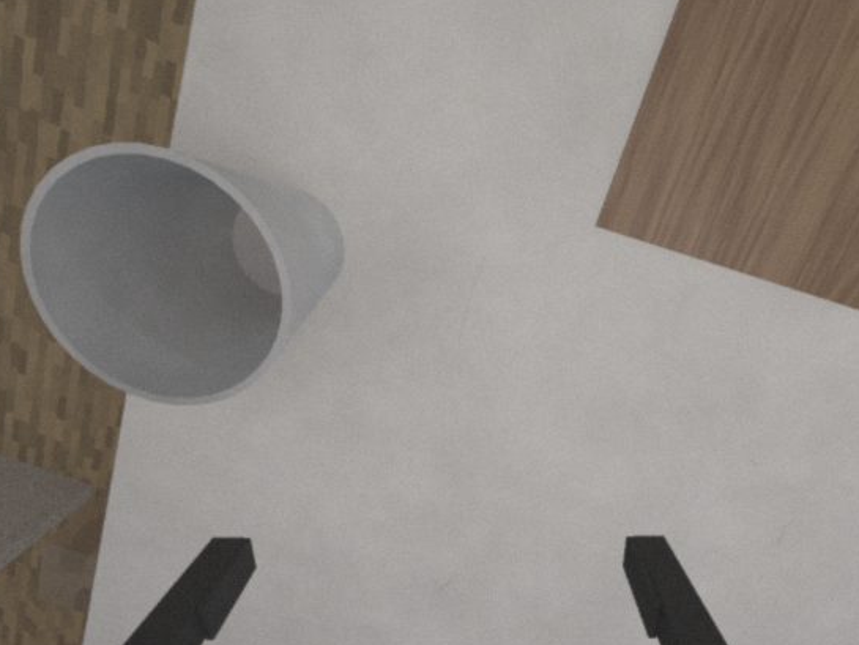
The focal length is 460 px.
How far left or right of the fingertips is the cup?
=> Left by 12.7cm.
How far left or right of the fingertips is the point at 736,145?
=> Right by 13.8cm.
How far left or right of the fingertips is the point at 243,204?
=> Left by 6.2cm.
